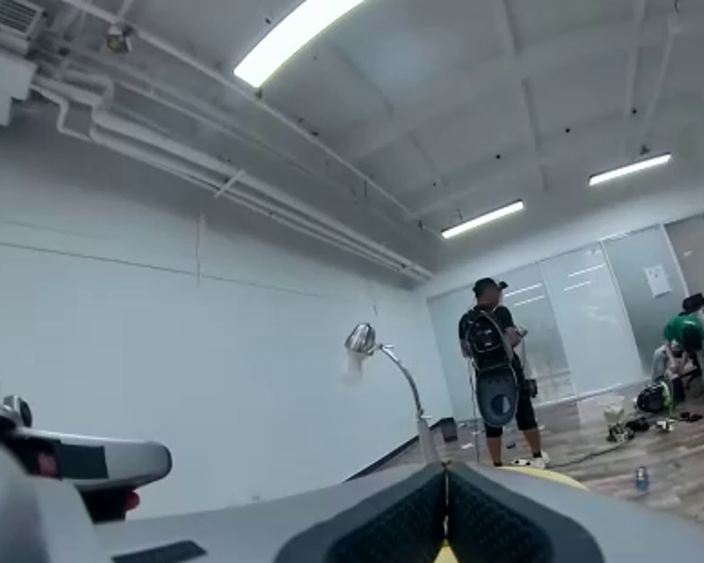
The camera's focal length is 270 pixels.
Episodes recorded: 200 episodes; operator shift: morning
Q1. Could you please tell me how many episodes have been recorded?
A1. 200 episodes.

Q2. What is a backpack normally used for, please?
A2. It is normally used for carrying belongings on a person's back.

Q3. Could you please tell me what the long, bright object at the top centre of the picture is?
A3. A lit ceiling light.

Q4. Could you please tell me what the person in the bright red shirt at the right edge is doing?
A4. The shirt of the person at the right edge is actually green, and they appear to be bending over.

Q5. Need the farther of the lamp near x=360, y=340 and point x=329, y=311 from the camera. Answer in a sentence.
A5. Point x=329, y=311 is the farther one.

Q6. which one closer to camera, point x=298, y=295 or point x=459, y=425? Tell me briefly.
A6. Point x=298, y=295, I think.

